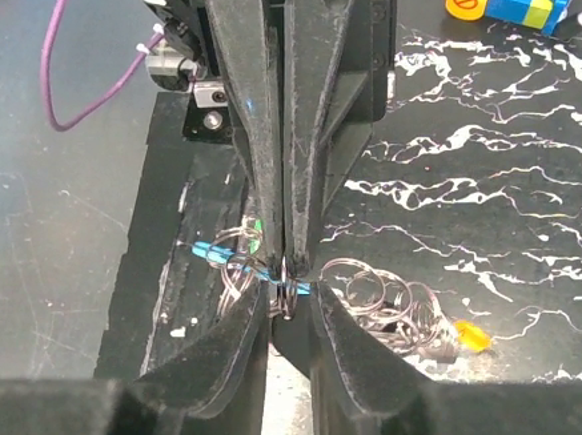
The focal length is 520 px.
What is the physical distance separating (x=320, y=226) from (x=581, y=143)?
1.389ft

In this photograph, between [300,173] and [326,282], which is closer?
[300,173]

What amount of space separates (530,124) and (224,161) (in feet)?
1.01

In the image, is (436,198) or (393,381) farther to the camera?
(436,198)

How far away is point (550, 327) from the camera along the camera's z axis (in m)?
0.45

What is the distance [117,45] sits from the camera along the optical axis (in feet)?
2.06

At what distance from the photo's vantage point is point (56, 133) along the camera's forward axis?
617 mm

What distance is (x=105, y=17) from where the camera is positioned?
0.64 metres

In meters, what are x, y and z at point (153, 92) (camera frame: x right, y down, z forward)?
(-0.157, -0.143, 0.601)

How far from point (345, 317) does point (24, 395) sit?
0.09 metres

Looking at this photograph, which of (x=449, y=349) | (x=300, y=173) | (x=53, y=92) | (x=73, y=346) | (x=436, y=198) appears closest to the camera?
(x=300, y=173)

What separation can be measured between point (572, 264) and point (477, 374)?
0.13 m

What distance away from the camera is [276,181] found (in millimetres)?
148

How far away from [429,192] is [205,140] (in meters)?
0.24

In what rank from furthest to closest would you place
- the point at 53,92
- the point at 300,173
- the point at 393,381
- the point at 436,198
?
the point at 53,92 → the point at 436,198 → the point at 300,173 → the point at 393,381

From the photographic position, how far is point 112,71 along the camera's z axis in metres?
0.62

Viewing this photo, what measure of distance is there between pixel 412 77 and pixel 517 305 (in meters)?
0.25

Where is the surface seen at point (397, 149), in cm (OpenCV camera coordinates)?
(10.6, -6.7, 51.9)

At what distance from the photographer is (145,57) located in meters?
0.61

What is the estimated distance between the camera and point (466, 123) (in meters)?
0.51

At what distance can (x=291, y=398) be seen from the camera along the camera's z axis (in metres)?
0.48

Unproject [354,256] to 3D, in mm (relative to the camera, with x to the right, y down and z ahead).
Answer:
(61, 37, 502)
